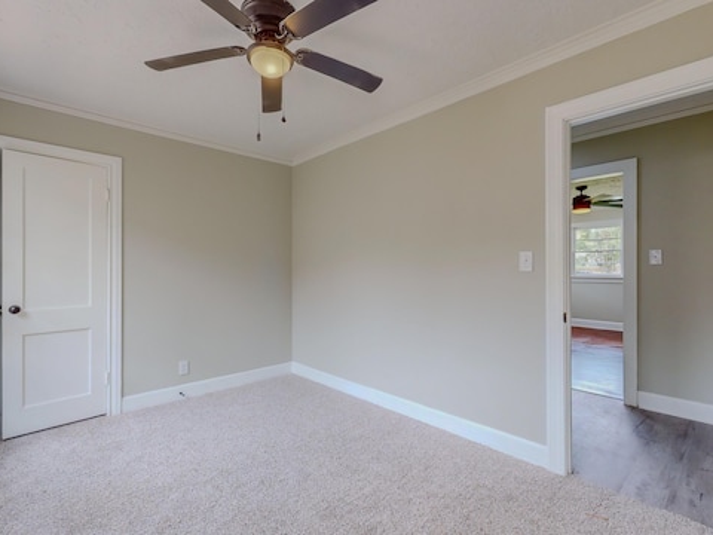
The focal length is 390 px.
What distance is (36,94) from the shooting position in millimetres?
2630

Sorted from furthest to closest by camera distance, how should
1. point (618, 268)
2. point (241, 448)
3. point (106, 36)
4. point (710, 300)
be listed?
point (618, 268) → point (710, 300) → point (241, 448) → point (106, 36)

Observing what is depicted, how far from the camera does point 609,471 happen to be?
2289 millimetres

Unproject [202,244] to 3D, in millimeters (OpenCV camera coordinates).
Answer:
(-1424, -215, 3549)

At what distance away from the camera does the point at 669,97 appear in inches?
75.1

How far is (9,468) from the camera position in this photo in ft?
7.26

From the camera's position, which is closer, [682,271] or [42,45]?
[42,45]

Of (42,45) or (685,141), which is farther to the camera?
(685,141)

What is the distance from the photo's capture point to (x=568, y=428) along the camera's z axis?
2.25 meters

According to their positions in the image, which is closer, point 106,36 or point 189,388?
point 106,36

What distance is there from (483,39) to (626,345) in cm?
280

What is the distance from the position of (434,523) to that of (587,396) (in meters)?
2.51

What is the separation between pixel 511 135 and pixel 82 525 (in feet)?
10.1

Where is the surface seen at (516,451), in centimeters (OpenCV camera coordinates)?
(99, 114, 243)

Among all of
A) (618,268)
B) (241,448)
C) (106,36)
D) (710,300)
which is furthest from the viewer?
(618,268)

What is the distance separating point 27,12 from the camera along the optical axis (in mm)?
1808

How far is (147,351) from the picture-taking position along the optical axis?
3.25 m

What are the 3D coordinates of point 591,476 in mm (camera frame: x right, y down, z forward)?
(1334, 1184, 2235)

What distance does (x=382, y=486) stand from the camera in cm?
209

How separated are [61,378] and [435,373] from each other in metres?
2.78

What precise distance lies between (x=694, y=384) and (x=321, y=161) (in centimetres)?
365

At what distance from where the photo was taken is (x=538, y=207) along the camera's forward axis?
2.33 meters

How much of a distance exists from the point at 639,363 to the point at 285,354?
327 centimetres
